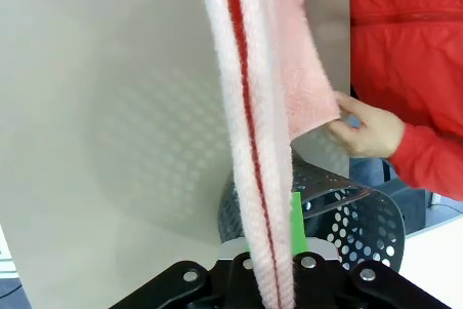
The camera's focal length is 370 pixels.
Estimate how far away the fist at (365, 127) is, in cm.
51.7
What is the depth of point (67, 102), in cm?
46.8
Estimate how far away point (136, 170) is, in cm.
52.2
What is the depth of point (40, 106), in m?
0.455
